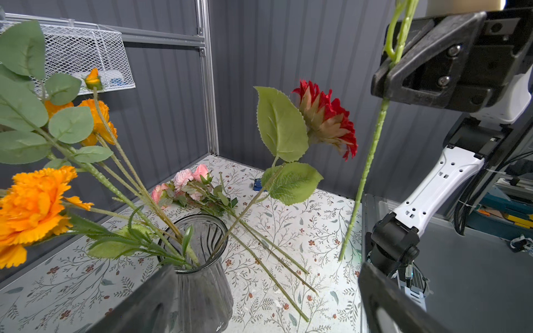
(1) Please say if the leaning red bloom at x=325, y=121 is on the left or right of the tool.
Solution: right
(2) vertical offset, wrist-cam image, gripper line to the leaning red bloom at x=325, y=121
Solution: up by 1.5 in
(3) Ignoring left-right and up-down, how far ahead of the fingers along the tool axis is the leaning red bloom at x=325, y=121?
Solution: roughly 5.2 in
